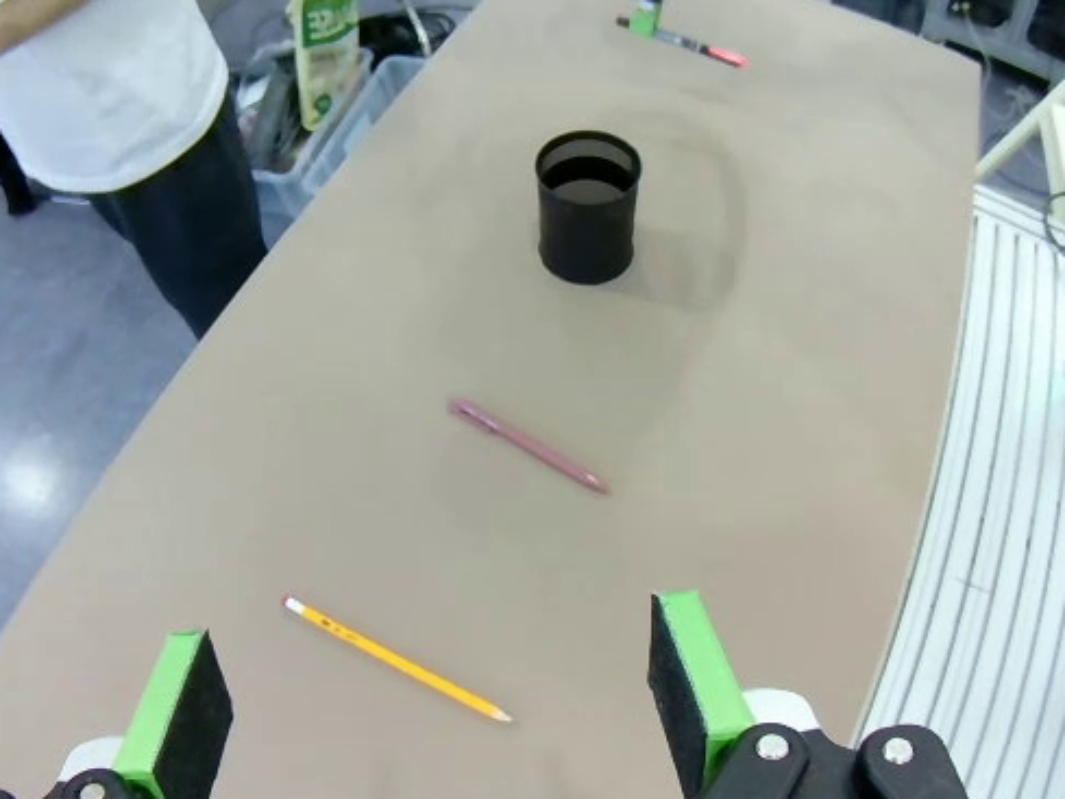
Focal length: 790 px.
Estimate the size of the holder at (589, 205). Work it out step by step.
True size ≈ 12.7 cm
Edge pixels: (588, 131), (588, 284)
Size in pixels = 284 - 131 = 153 px
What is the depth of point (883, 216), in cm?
64.4
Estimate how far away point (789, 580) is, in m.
0.509
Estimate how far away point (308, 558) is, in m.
0.572
